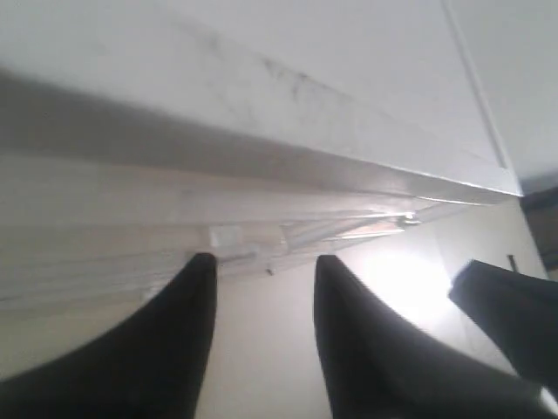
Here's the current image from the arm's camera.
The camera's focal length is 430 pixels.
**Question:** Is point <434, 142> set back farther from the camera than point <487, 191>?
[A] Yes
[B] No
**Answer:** B

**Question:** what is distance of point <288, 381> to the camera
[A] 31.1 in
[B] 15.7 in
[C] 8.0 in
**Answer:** B

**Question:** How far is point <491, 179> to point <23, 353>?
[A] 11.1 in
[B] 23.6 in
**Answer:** A

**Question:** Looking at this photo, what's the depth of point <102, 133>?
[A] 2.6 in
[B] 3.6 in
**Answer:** A

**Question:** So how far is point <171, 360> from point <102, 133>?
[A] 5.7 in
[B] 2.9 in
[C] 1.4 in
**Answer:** C

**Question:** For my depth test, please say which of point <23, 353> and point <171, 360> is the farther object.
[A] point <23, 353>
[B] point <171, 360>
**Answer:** A

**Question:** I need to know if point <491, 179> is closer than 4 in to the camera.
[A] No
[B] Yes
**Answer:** A

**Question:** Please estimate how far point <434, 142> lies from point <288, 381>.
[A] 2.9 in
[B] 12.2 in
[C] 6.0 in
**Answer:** B

